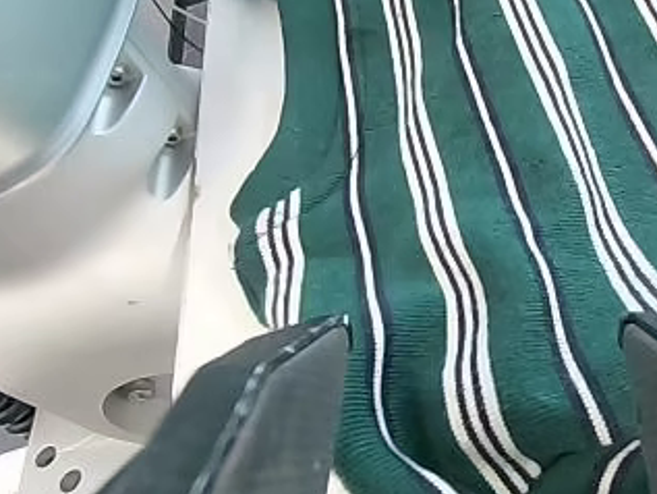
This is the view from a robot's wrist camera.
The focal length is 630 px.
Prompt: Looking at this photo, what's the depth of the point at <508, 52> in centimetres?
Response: 16.5 cm

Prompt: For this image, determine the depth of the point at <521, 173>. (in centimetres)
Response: 14.0 cm

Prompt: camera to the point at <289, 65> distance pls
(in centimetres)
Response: 19.2 cm

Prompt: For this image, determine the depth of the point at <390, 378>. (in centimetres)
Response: 11.6 cm

